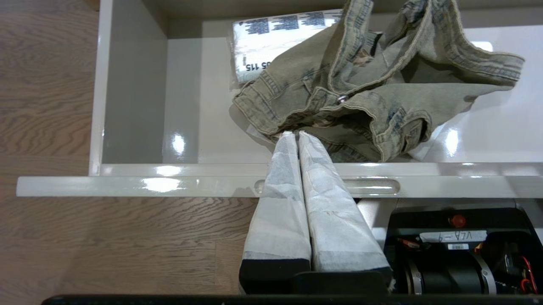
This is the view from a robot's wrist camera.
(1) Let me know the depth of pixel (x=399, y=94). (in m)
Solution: 0.346 m
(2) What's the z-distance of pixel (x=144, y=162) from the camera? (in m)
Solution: 0.429 m
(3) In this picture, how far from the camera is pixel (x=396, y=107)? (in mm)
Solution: 345 mm
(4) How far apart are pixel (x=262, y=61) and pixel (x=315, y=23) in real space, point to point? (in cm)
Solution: 10.9 cm
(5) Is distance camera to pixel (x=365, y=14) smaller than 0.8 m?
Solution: Yes
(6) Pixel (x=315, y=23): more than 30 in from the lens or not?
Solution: No
